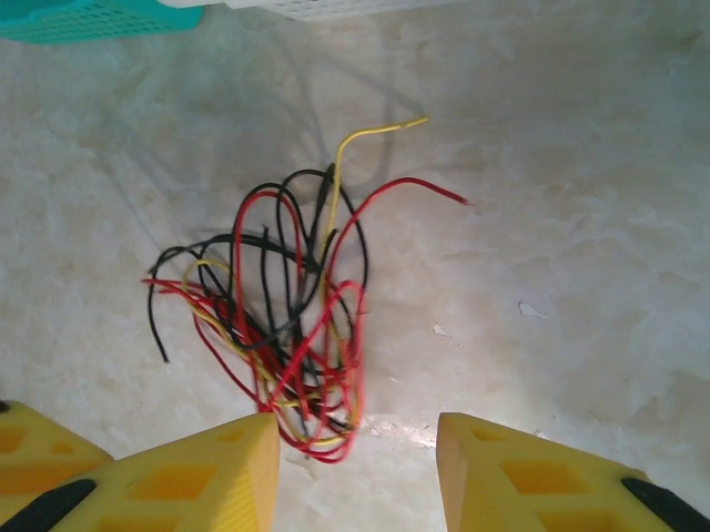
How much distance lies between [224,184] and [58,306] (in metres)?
0.218

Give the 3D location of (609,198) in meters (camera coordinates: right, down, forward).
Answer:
(0.133, -0.038, 0.226)

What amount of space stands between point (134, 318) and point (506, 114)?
0.321 metres

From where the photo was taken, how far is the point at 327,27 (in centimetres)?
28.7

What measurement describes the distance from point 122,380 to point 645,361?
381 millimetres

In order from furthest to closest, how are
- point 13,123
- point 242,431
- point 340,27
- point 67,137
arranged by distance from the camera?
1. point 13,123
2. point 67,137
3. point 340,27
4. point 242,431

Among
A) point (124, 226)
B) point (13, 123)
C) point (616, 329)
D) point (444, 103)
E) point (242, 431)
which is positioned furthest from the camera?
point (13, 123)

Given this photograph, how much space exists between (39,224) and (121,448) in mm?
223

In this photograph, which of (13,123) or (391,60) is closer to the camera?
(391,60)

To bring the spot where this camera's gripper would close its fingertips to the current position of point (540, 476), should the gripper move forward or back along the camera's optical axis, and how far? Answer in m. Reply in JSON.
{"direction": "back", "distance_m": 0.022}

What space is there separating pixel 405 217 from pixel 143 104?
24.2 centimetres

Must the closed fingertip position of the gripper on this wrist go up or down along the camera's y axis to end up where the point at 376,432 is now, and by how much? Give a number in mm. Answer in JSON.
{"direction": "down", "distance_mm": 69}

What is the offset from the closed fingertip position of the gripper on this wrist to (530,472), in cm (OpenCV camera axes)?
(2.8, -0.2, -2.2)

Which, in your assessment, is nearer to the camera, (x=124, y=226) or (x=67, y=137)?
(x=124, y=226)

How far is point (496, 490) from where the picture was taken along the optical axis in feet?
0.200

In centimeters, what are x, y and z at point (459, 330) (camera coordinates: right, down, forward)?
(6.2, 3.6, 25.9)

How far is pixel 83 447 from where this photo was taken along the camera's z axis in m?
0.110

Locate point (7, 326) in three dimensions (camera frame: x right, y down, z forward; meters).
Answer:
(-0.349, 0.056, 0.432)

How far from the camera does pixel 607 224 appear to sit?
227 millimetres

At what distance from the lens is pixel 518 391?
0.808 ft

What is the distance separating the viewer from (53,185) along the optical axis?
1.307 feet

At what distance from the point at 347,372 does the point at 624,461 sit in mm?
158

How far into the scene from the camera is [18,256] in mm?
423

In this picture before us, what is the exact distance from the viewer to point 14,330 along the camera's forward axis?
0.427 meters

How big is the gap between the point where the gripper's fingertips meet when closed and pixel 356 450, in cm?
21.0

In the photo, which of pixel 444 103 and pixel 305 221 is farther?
pixel 305 221

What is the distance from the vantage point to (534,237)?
241mm
